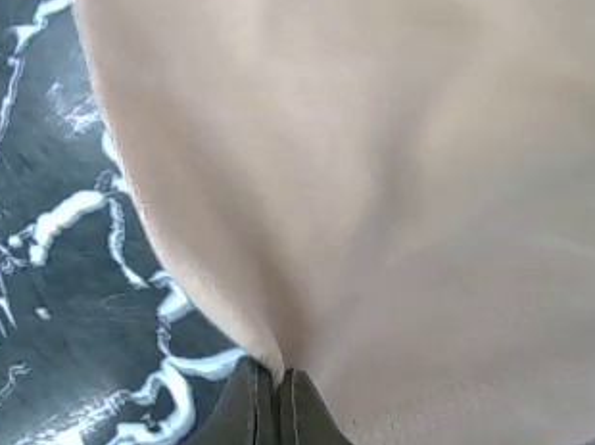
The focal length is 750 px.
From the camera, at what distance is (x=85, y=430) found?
19.9cm

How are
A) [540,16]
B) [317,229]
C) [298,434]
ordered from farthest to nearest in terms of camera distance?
[317,229] → [540,16] → [298,434]

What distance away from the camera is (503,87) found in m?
0.148

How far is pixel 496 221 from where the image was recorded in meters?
0.160

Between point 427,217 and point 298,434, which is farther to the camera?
point 427,217

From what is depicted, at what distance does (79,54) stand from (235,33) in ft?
0.104

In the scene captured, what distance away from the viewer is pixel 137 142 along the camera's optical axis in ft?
0.516

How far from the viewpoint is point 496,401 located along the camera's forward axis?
18.2 centimetres

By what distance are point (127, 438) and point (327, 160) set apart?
0.098 meters

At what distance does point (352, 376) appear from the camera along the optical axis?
0.178 m

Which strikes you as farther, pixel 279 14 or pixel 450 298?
pixel 450 298

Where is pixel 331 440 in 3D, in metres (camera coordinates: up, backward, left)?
(-0.030, -0.100, -0.005)

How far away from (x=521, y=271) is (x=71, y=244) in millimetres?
101

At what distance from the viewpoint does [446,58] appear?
0.146 metres

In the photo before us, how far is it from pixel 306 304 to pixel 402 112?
48 mm

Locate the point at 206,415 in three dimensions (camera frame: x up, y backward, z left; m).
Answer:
(-0.051, -0.194, 0.024)

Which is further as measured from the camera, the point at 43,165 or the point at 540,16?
the point at 43,165

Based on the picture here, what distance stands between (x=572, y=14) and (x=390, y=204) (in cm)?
5.0

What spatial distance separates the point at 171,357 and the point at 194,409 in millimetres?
17

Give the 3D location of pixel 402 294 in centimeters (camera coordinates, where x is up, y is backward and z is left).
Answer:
(-1.6, -16.8, -2.3)

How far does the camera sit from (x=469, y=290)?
0.548 ft

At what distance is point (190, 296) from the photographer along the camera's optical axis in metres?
0.176

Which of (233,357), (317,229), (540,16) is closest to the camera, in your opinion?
(540,16)
